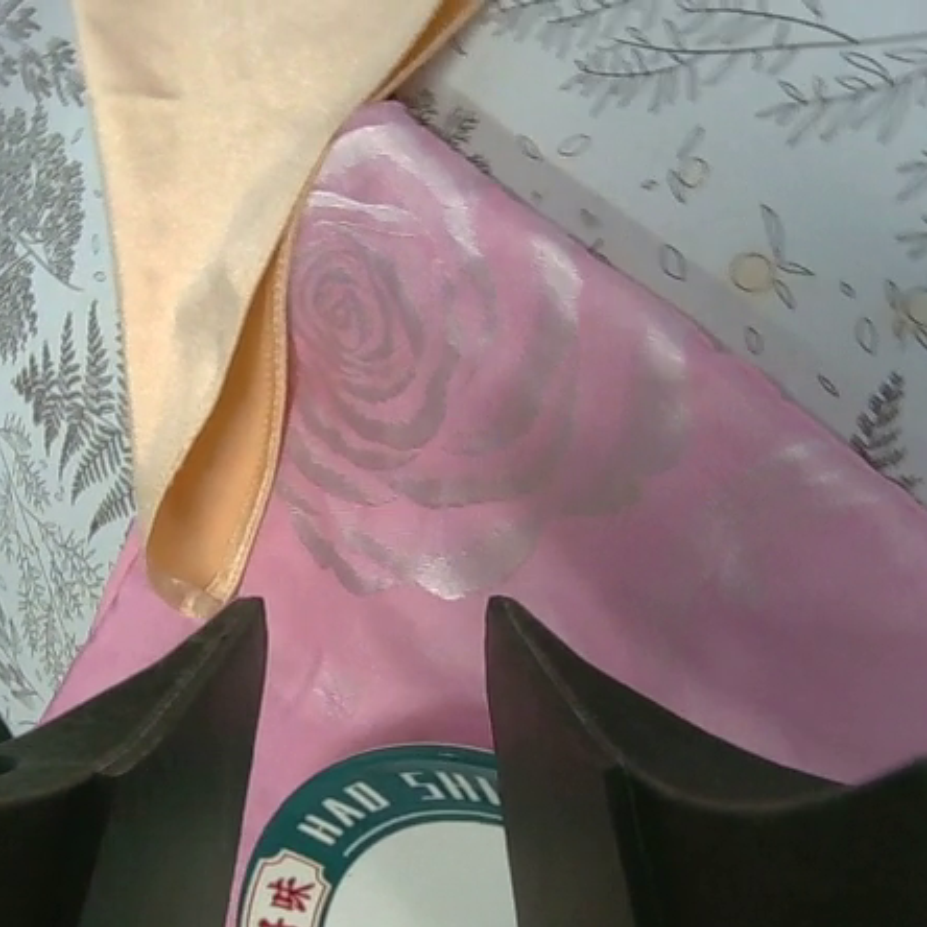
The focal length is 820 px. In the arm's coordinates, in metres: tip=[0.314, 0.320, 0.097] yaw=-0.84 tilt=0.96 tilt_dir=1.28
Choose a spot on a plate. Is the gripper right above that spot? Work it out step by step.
Plate: at (376, 898)
Spot straight below the gripper: (540, 566)
Offset right in the image ≈ -0.056 m
Offset up in the image ≈ -0.110 m
Image right, in the arm's axes = (cos(yaw), sin(yaw)) = (cos(-0.84), sin(-0.84)) = (0.667, -0.745)
Image up, in the arm's axes = (-sin(yaw), cos(yaw)) = (0.745, 0.667)
Move = offset right × image right + offset up × image up = -0.056 × (0.667, -0.745) + (-0.110) × (0.745, 0.667) = (-0.119, -0.032) m
Target = tip + move = (0.314, 0.320) + (-0.119, -0.032) = (0.195, 0.288) m
Distance to move = √((-0.119)² + (-0.032)²) = 0.123 m
Lined up (within 0.02 m)? 0.123 ≥ 0.02, so no
